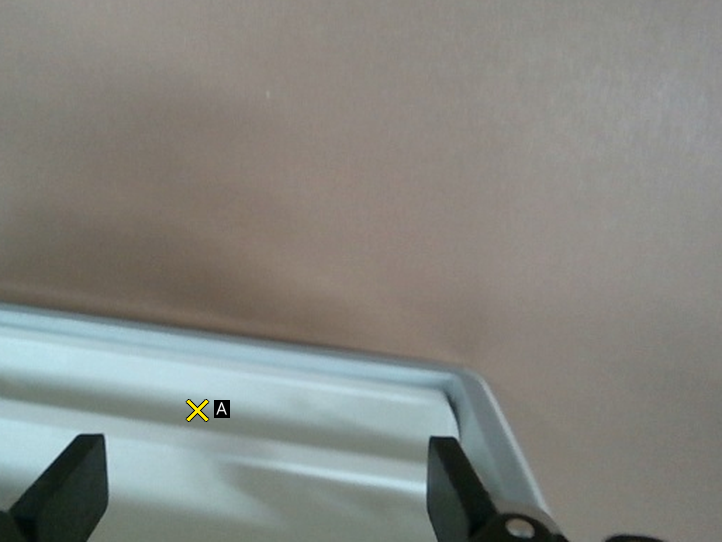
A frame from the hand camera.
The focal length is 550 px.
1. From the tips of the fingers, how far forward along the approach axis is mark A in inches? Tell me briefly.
Something like 3 inches.
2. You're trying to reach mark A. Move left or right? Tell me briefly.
Left!
